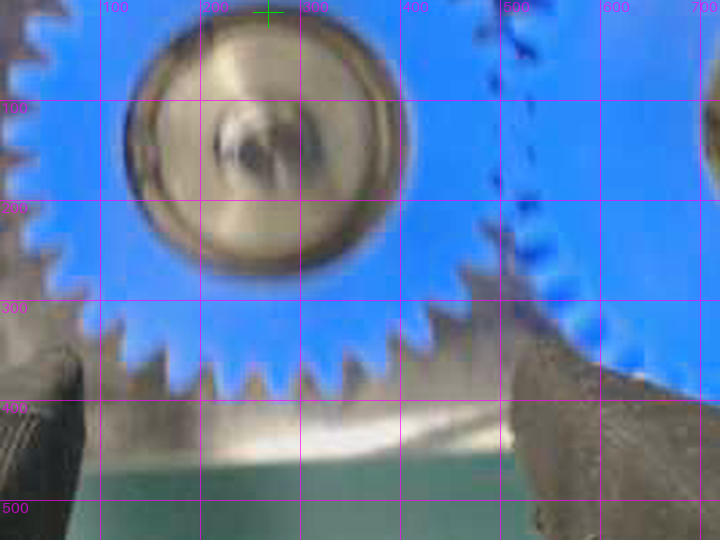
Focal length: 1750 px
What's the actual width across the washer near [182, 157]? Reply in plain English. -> 3.5 centimetres or so.
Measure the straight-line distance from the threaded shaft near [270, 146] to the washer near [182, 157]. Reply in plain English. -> Just about 1.7 centimetres.
